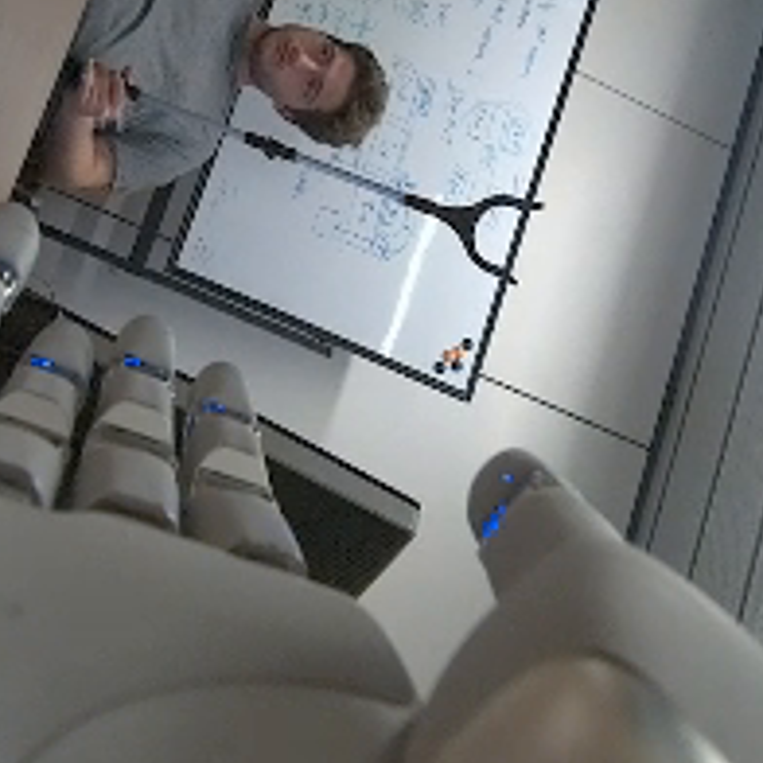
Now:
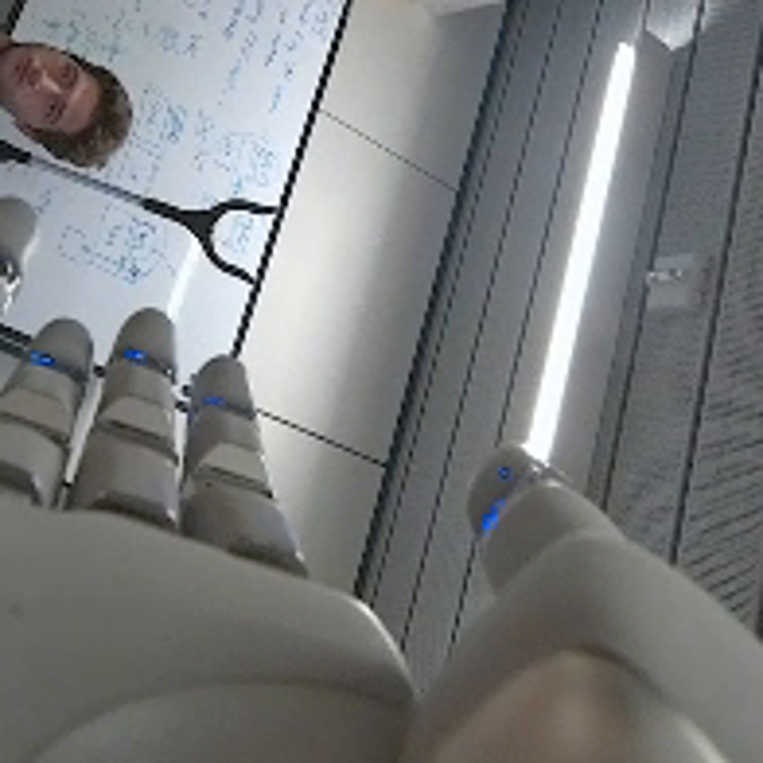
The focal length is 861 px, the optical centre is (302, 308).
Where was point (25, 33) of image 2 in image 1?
[280, 17]
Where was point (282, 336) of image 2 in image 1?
[536, 313]
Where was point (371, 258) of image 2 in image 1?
[632, 227]
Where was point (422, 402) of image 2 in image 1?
[691, 382]
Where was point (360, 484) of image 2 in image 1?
[621, 467]
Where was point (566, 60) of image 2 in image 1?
out of view
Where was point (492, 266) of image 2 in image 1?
out of view
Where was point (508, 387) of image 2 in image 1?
out of view
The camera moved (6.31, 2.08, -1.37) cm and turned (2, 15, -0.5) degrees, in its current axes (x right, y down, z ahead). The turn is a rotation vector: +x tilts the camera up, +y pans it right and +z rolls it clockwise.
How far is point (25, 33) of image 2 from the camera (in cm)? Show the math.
In image 1: (280, 17)
Lens distortion: small, but non-square pixels can throw off triangulation
Estimated depth ~ 203.7 cm
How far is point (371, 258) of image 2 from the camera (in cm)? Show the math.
In image 1: (632, 227)
Lens distortion: small
With the camera's turn undone = (632, 227) rotated by (-2, -15, 0.5) degrees = (392, 263)
Disparity in x = 392 - 371 = 21 px
Pixels from centre = 392 - 302 = 90 px
Depth = (focal length * move right - pixels from centre * move ahead) / disparity = (861 * 6.31 - 90 * (-1.37)) / 21 = (5432.91 - (-123.3)) / 21 = 5556.21 / 21 = 264.6 cm
